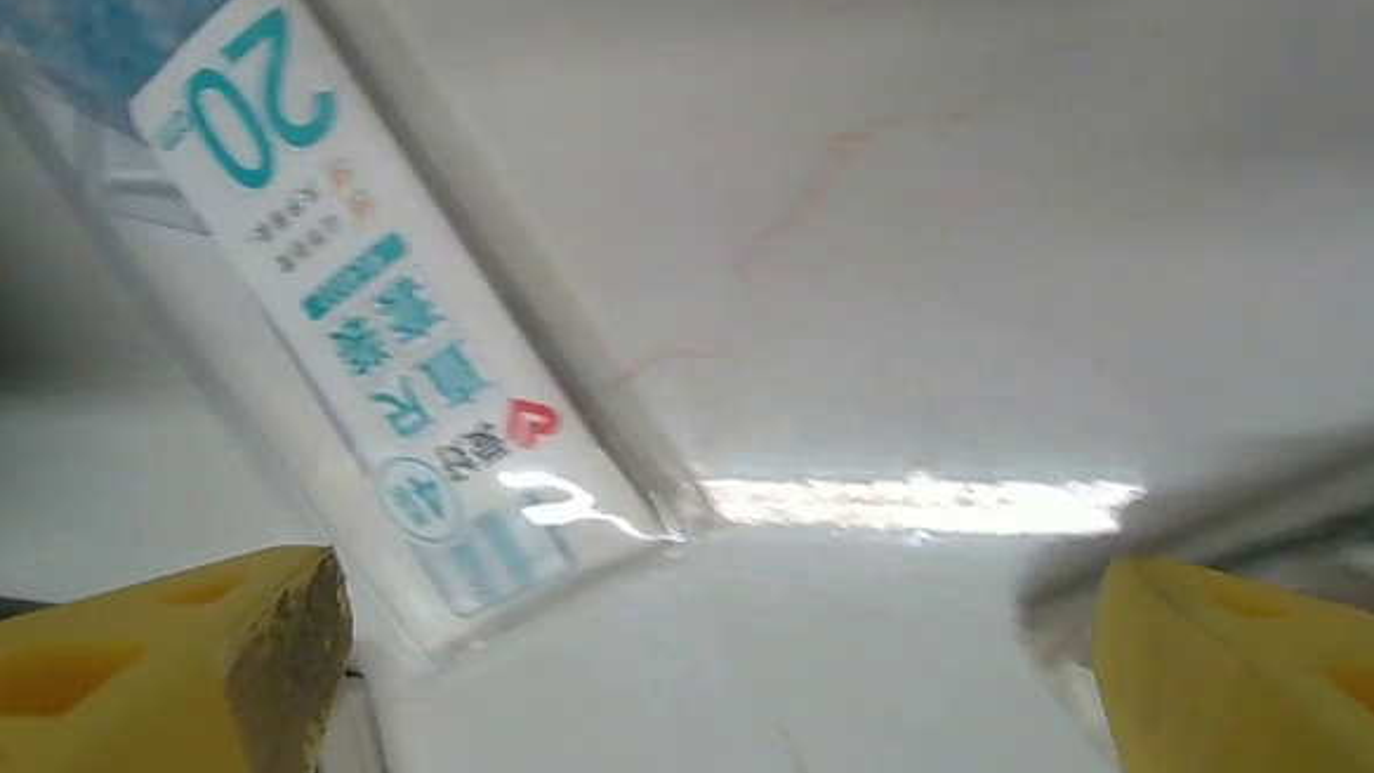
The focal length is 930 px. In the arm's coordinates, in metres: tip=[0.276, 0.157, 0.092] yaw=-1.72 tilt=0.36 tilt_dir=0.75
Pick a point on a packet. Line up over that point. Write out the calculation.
Packet: pixel (361, 357)
Where the gripper would land: (838, 357)
Offset right in the image ≈ -0.100 m
Offset up in the image ≈ -0.010 m
Image right, in the arm's axes = (cos(yaw), sin(yaw)) = (cos(-1.72), sin(-1.72)) = (-0.149, -0.989)
Image up, in the arm's axes = (-sin(yaw), cos(yaw)) = (0.989, -0.149)
Move = offset right × image right + offset up × image up = -0.100 × (-0.149, -0.989) + (-0.010) × (0.989, -0.149) = (0.005, 0.100) m
Target = tip + move = (0.276, 0.157) + (0.005, 0.100) = (0.281, 0.257) m
Length of the move = √(0.005² + 0.100²) = 0.100 m
Lined up to begin with (within 0.02 m)? 0.100 ≥ 0.02, so no
